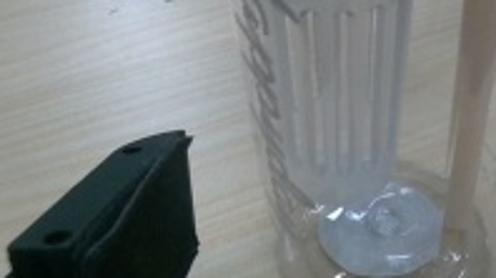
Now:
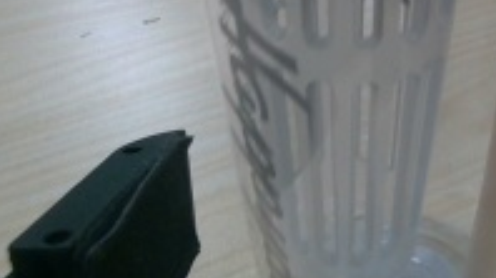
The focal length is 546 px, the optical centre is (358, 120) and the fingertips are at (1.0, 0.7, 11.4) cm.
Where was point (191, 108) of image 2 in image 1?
[208, 73]
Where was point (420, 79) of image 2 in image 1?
[387, 10]
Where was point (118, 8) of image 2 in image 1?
out of view
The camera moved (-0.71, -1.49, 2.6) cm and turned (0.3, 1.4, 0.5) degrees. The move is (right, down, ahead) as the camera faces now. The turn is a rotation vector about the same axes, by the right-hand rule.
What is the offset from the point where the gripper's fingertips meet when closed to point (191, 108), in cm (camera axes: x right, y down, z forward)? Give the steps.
Same point in image 1: (208, 73)
Lens distortion: small
With the camera's turn undone = (208, 73) rotated by (-0.3, -1.4, -0.5) degrees = (193, 77)
Shift in y = 77 - 108 = -31 px
Pixels from centre = 77 - 120 = -43 px
Depth = (focal length × move down - pixels from centre × move ahead) / shift = (546 × (-1.49) - (-43) × 2.6) / (-31) = (-813.54 - (-111.8)) / (-31) = -701.74 / (-31) = 22.6 cm
Right of the camera = (x - centre x) × depth / focal length = (191 - 358) × 22.6 / 546 = -6.9 cm
Down from the camera = (y - centre y) × depth / focal length = (108 - 120) × 22.6 / 546 = -0.5 cm
Offset = (right, down, depth) - fingertips = (-6.9, -0.5, 22.6) - (1.0, 0.7, 11.4) = (-7.9, -1.2, 11.2) cm
Would the fingertips close on that exact spot? no
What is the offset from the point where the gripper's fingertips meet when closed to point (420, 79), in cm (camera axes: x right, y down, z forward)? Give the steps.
Same point in image 1: (387, 10)
Lens distortion: small
With the camera's turn undone = (387, 10) rotated by (-0.3, -1.4, -0.5) degrees = (373, 13)
Shift in y = 13 - 79 = -66 px
Pixels from centre = 13 - 120 = -107 px
Depth = (focal length × move down - pixels from centre × move ahead) / shift = (546 × (-1.49) - (-107) × 2.6) / (-66) = (-813.54 - (-278.2)) / (-66) = -535.34 / (-66) = 8.1 cm
Right of the camera = (x - centre x) × depth / focal length = (420 - 358) × 8.1 / 546 = 0.9 cm
Down from the camera = (y - centre y) × depth / focal length = (79 - 120) × 8.1 / 546 = -0.6 cm
Offset = (right, down, depth) - fingertips = (0.9, -0.6, 8.1) - (1.0, 0.7, 11.4) = (-0.1, -1.3, -3.3) cm
Would the fingertips close on that exact spot? no
